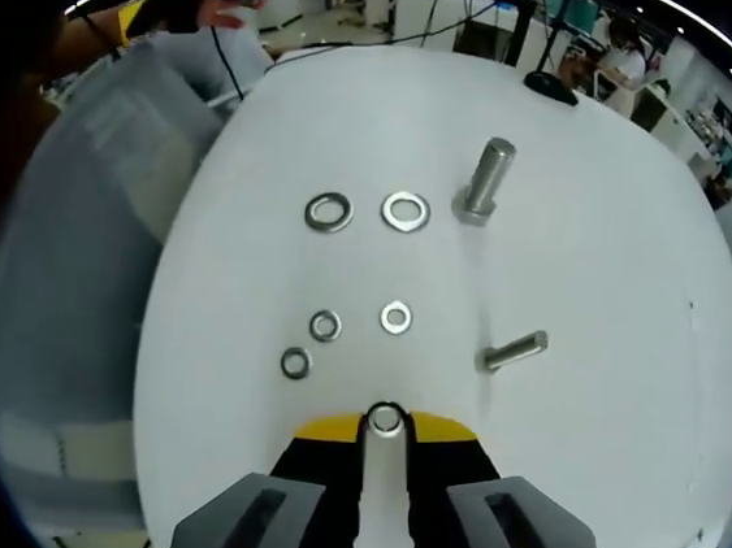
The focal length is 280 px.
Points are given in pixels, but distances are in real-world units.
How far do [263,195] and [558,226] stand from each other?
0.808 ft

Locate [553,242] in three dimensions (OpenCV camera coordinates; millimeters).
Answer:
(150, -28, 184)

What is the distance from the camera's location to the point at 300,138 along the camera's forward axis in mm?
236

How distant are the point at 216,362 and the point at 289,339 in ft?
0.173

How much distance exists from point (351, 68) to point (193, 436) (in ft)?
1.467

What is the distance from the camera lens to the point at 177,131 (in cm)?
24.2

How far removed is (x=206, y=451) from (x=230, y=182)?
0.212 metres

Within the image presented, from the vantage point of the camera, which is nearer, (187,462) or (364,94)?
(187,462)

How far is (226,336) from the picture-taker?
0.157m

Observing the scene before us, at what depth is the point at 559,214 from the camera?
19.6cm

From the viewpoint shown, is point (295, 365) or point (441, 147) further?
point (441, 147)

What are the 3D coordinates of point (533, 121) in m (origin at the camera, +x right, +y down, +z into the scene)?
(0.209, -0.200, 0.263)

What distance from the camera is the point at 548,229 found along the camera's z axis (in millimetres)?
189

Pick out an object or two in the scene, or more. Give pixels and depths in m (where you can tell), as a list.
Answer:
- small washer (384, 421)
- large bolt (485, 175): 0.155 m

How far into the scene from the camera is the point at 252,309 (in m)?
0.165

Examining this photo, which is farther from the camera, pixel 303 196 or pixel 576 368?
pixel 303 196

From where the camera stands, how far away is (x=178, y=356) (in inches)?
5.94

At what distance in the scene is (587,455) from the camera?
0.114m
